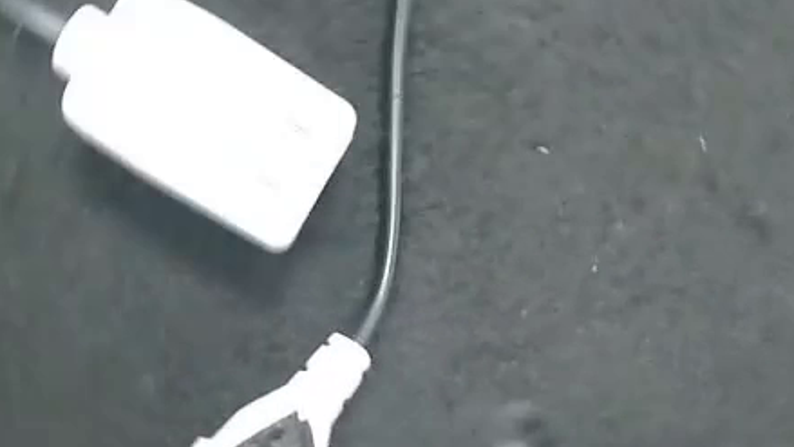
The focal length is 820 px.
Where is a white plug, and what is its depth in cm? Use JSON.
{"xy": [192, 105], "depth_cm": 15.3}
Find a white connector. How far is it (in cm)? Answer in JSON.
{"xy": [321, 388], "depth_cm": 16.7}
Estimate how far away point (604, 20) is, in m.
0.18
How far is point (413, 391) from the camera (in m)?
0.18
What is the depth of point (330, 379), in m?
0.17
